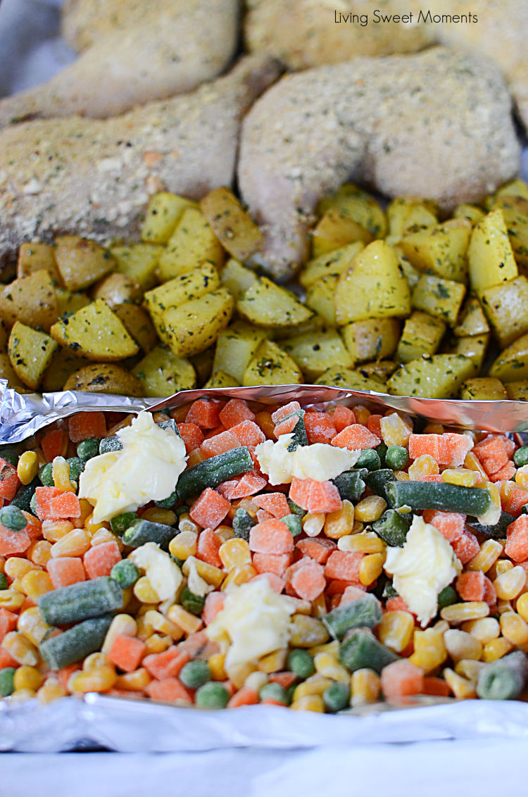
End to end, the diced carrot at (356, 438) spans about 1.3 centimeters.
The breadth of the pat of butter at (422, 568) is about 1.8 centimeters.
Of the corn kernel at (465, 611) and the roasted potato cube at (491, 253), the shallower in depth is the corn kernel.
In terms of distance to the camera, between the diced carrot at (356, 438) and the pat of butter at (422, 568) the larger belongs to the diced carrot.
